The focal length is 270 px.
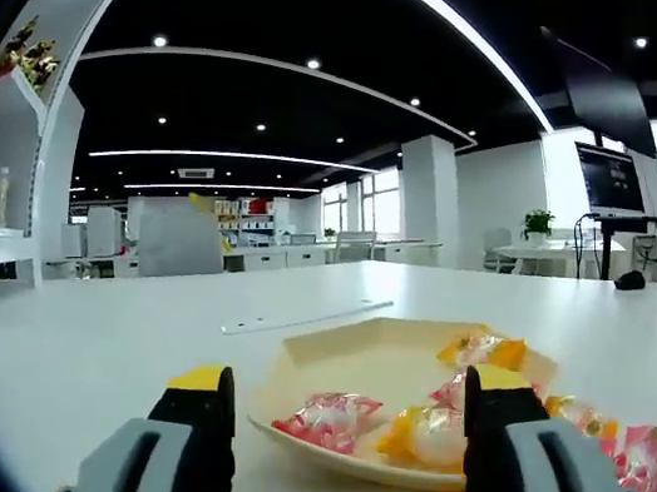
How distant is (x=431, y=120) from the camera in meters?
3.546

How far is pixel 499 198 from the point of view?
3.966 meters

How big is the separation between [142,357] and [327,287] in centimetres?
46.5

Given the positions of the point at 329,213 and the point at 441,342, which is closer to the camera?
the point at 441,342

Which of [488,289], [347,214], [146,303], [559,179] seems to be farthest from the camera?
[347,214]

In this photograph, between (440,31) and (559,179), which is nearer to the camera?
(440,31)

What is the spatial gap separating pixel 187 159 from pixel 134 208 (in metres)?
2.069

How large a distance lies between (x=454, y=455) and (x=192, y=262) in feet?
4.452

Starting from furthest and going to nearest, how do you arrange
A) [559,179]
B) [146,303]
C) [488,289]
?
[559,179] > [488,289] > [146,303]

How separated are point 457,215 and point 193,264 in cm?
399.5

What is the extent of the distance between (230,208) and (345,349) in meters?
5.887

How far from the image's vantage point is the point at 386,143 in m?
4.778

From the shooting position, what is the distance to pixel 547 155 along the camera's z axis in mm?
3139

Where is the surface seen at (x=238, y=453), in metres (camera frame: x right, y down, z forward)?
(-0.056, 0.122, 0.114)

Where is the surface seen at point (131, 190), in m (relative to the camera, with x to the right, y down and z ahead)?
(-4.962, -1.327, 5.168)

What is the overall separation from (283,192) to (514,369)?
6083 mm

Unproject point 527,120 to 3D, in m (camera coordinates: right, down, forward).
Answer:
(3.235, -2.085, 3.100)

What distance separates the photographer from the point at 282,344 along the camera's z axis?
0.215 m

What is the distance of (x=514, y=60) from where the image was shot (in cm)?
183.5

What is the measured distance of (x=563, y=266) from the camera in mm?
1804

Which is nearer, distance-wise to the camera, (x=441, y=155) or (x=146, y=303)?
(x=146, y=303)

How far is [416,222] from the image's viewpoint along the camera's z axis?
161.68 inches

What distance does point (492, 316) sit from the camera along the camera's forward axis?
333mm
